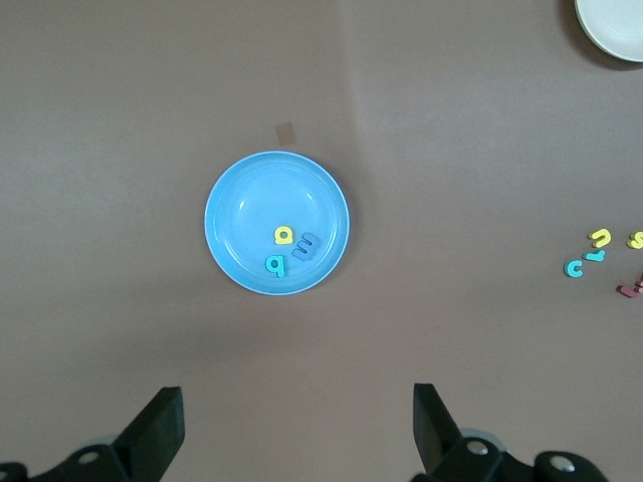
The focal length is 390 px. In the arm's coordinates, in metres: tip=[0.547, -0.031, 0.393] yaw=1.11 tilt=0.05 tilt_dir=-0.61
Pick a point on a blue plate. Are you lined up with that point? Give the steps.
Blue plate: at (277, 225)
Spot straight below the gripper: (319, 251)
Error right in the image ~ -0.058 m
Error up in the image ~ 0.038 m
Image right, in the arm's axes = (cos(yaw), sin(yaw)) = (cos(1.11), sin(1.11)) = (0.445, 0.896)
Image up, in the arm's axes = (-sin(yaw), cos(yaw)) = (-0.896, 0.445)
Move = error right * image right + error up * image up = -0.058 * (0.445, 0.896) + 0.038 * (-0.896, 0.445) = (-0.060, -0.035) m
Goal = tip + move = (0.547, -0.031) + (-0.060, -0.035) = (0.487, -0.066) m
Distance to move = sqrt((-0.060)**2 + (-0.035)**2) = 0.069 m
Lined up (within 0.02 m)? 0.069 >= 0.02, so no
